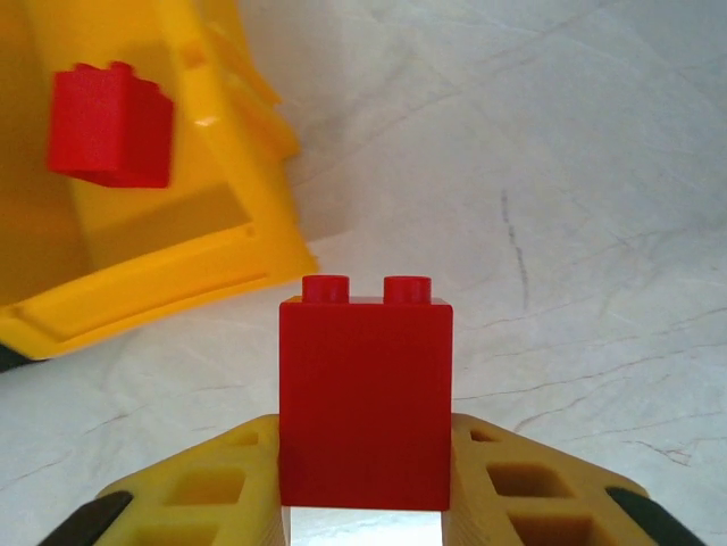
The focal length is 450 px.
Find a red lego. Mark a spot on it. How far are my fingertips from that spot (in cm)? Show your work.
Where the fingertips would meet: pixel (365, 443), depth ≈ 9.3 cm
Red lego: pixel (365, 361), depth ≈ 7.9 cm
Ahead = object depth - fingertip depth = 7.9 - 9.3 = -1.4 cm
Right of the fingertips ≈ 0.0 cm
Down from the fingertips ≈ -2.0 cm
Total distance = sqrt(ahead^2 + right^2 + down^2) = sqrt((-1.4)^2 + 0.0^2 + (-2.0)^2) = 2.4 cm
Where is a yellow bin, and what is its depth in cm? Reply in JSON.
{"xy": [66, 262], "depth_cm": 18.9}
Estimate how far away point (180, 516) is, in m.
0.058
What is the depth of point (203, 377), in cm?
19.4
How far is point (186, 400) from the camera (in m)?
0.196
